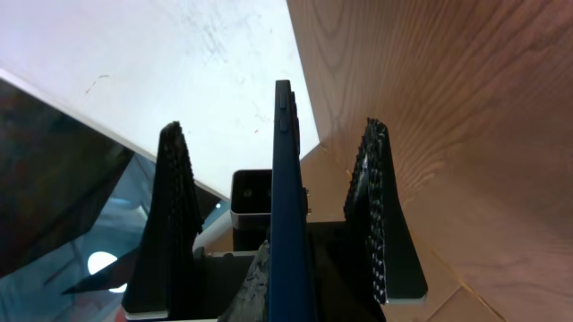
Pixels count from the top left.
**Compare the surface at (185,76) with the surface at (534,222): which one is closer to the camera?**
That would be the surface at (534,222).

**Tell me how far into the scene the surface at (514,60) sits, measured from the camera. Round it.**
Roughly 0.24 metres.

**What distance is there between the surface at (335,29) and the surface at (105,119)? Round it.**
approx 0.36 metres

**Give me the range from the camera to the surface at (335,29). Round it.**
Around 0.42 metres.

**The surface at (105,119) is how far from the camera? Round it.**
Somewhere near 0.42 metres.

